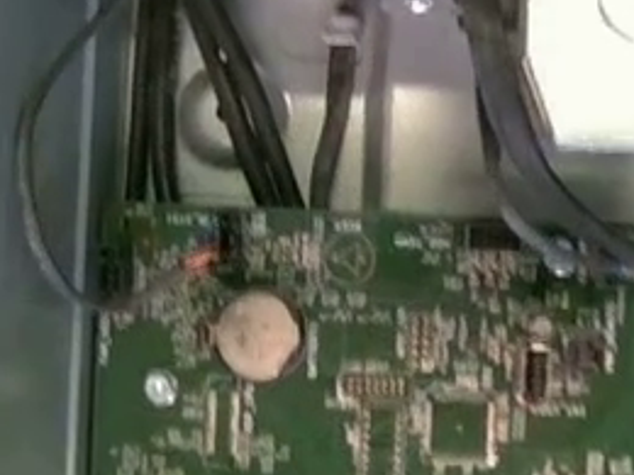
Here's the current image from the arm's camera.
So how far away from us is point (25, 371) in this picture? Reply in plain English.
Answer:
The depth is 0.208 m.
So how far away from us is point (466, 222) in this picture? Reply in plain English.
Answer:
The depth is 0.230 m.
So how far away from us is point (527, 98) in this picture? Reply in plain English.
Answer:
The depth is 0.153 m.
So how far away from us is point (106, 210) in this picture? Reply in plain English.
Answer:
The depth is 0.241 m.
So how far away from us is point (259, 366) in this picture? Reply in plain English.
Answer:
The depth is 0.230 m.
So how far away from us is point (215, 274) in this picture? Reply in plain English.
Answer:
The depth is 0.237 m.
